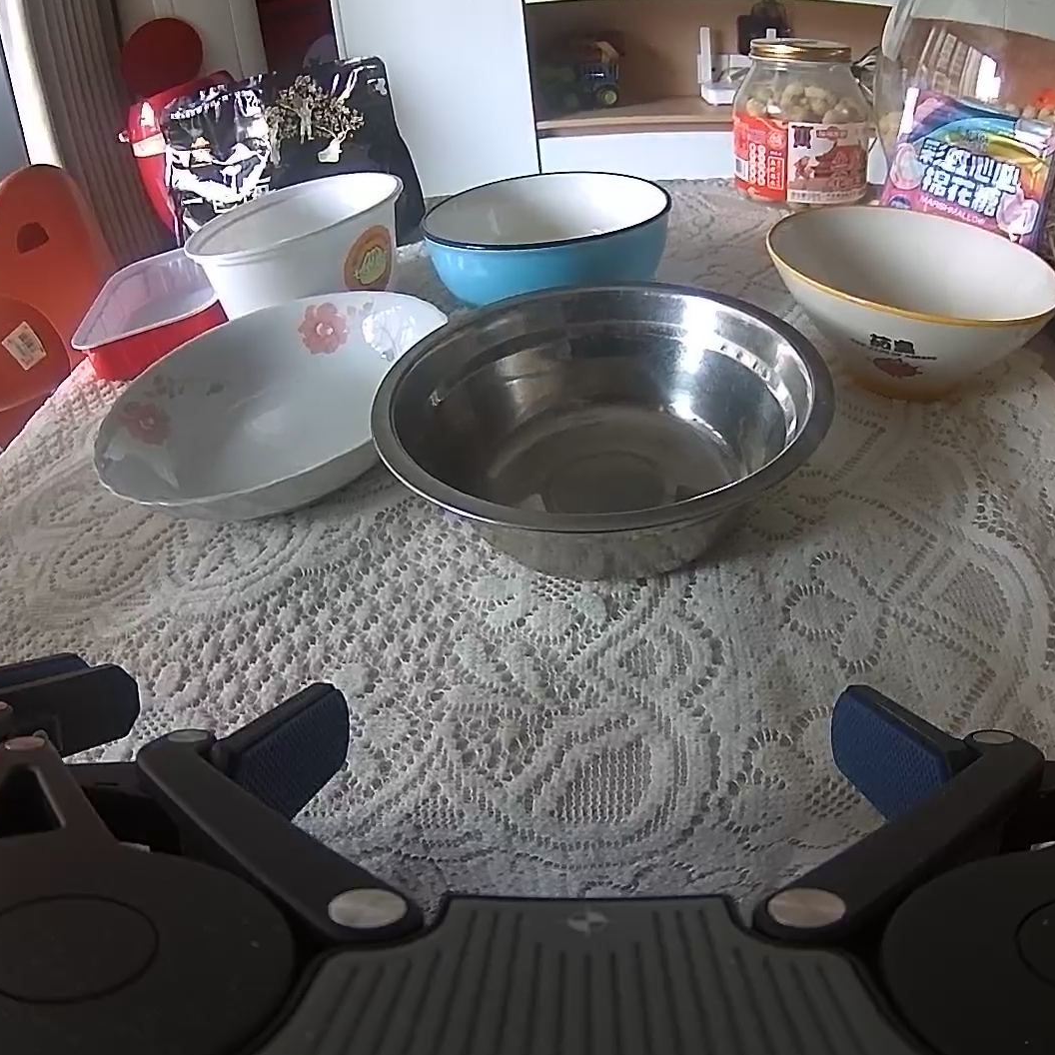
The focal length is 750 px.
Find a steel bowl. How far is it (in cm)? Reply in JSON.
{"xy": [602, 432], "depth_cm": 33.9}
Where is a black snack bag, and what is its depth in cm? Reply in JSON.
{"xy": [258, 134], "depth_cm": 51.5}
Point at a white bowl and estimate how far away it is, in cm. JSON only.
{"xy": [902, 315], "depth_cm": 27.9}
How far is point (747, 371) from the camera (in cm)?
30.6
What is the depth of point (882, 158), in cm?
56.1
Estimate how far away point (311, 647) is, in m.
0.25
